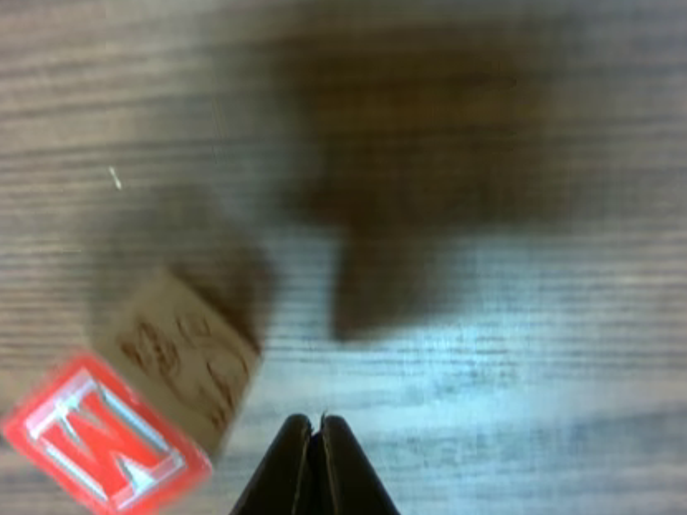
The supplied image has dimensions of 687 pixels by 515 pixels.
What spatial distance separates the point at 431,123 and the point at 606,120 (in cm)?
2.8

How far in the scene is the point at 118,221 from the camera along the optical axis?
107 mm

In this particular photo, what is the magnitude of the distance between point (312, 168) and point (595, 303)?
0.06 metres

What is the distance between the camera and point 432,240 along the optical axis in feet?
0.33

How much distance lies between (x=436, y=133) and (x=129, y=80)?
0.06 m

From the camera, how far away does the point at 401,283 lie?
0.10 meters

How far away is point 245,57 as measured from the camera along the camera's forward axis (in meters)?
0.09

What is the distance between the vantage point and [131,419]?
9.1 centimetres

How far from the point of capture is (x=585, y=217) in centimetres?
9.5

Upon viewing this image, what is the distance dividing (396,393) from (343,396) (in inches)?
0.45

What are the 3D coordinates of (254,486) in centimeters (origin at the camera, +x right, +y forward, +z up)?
(-1.1, 6.8, -2.9)

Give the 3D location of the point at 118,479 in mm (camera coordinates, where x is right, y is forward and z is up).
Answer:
(-42, 97, -41)

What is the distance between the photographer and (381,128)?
3.66 inches

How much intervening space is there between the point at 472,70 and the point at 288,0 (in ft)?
0.10

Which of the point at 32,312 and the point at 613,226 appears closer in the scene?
the point at 613,226

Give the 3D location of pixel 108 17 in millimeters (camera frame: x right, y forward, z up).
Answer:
(-41, 91, 42)

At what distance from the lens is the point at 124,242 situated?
0.11 meters

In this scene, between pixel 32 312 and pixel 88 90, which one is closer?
pixel 88 90

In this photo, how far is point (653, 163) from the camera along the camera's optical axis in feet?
0.29

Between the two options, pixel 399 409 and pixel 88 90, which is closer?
pixel 88 90

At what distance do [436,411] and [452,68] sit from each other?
0.07 metres
